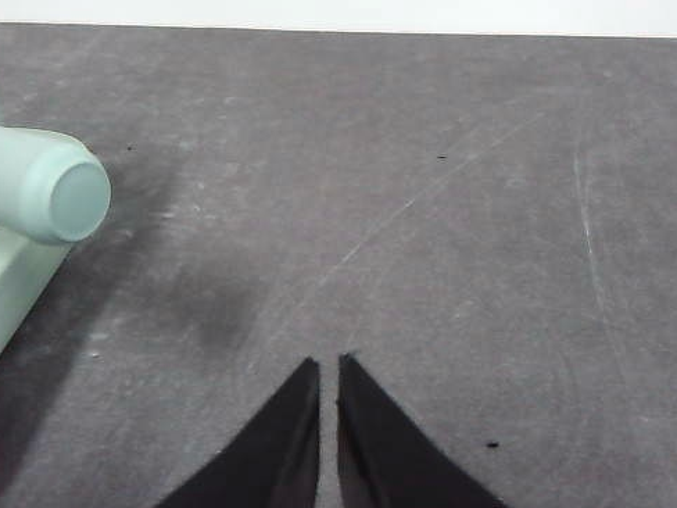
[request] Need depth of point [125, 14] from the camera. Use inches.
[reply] About 26.5 inches.
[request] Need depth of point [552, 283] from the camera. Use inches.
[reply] About 13.2 inches.
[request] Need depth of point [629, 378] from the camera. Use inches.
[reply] About 11.2 inches.
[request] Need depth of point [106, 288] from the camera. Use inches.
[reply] About 12.6 inches.
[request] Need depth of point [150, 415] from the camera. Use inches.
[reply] About 10.2 inches.
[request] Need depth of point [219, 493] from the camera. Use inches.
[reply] About 3.0 inches.
